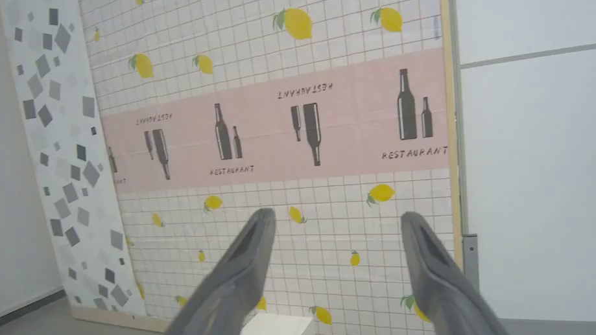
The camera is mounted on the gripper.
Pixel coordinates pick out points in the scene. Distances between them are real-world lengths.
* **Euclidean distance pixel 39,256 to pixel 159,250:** 1.1 metres.
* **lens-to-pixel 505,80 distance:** 0.9 metres.
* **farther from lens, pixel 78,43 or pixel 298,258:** Pixel 78,43.
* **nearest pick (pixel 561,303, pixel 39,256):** Pixel 561,303.
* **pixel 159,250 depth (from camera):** 1.3 metres.
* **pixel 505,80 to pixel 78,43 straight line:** 1.5 metres.
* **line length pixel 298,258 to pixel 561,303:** 0.8 metres.
